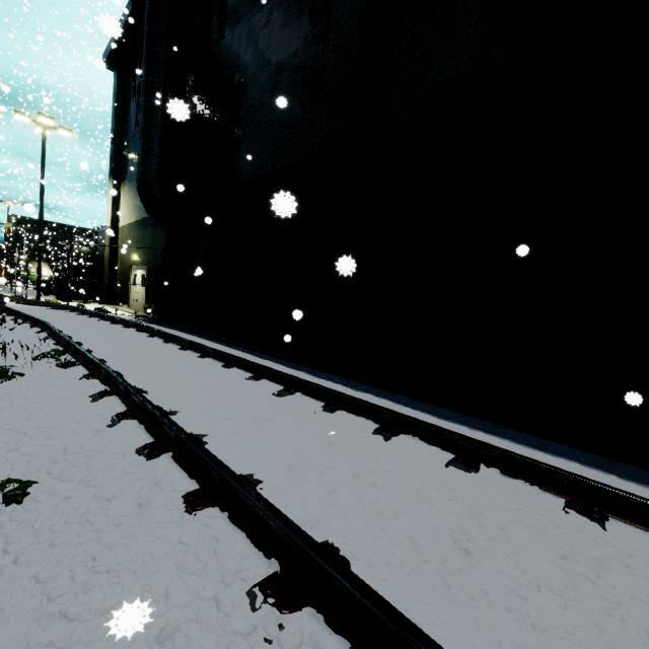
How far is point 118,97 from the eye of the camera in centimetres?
2000

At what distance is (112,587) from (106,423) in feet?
6.46

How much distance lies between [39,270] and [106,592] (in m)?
23.3

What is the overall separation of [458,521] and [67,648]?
2053mm

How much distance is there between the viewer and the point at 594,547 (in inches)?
78.2

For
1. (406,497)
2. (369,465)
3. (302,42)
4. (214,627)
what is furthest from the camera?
(302,42)

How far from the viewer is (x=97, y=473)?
234 centimetres

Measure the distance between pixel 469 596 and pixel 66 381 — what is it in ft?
16.3

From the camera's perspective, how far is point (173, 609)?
1371 mm

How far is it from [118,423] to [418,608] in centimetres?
290

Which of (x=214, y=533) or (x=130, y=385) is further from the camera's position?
(x=130, y=385)

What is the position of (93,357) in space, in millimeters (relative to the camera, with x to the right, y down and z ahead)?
(-3432, 490, 4828)

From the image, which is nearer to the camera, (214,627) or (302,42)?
(214,627)

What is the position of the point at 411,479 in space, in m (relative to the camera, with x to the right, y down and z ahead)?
(0.69, 1.24, 2.59)

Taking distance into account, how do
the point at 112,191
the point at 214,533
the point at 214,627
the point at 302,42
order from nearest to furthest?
the point at 214,627, the point at 214,533, the point at 112,191, the point at 302,42

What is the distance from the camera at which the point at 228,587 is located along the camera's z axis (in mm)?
1469

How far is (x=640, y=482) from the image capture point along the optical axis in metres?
3.16

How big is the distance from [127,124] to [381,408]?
24.4 metres

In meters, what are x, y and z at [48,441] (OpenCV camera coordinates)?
(-2.36, 1.00, 2.77)

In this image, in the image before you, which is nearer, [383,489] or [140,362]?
[383,489]

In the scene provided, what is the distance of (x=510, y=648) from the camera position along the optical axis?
1.31 m

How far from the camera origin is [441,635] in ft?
4.40

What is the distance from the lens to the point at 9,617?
4.46ft
